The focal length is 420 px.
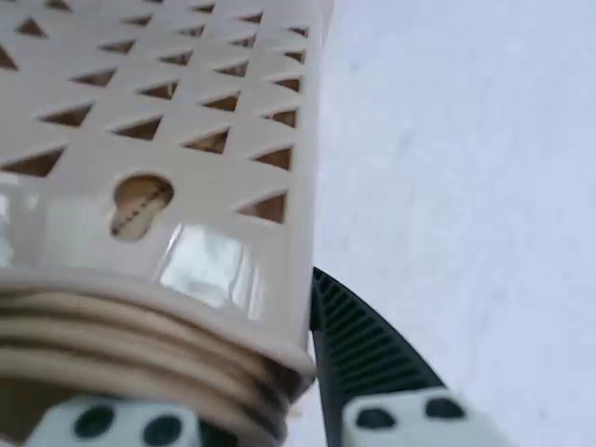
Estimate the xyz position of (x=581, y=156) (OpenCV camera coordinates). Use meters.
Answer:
(0.139, -0.034, 0.212)

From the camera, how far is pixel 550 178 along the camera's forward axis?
21.4 centimetres

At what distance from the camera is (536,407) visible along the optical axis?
0.820 feet

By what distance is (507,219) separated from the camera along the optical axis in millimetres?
220

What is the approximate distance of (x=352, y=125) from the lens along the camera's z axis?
0.209 m

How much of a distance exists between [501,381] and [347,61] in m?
0.198

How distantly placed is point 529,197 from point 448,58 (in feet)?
0.270

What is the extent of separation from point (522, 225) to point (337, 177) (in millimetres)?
100

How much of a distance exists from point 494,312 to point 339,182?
113mm

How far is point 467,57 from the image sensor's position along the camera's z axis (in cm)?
20.2

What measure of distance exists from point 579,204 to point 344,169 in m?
0.123

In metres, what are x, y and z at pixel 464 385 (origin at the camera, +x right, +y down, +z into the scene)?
(0.091, 0.093, 0.244)

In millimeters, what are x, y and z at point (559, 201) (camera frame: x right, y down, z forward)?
(130, -11, 217)

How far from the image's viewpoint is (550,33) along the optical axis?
20.0 cm

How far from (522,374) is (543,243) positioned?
80mm

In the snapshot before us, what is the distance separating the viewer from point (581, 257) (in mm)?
224

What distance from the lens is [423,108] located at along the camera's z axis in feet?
0.679

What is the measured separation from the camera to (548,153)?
0.212 meters
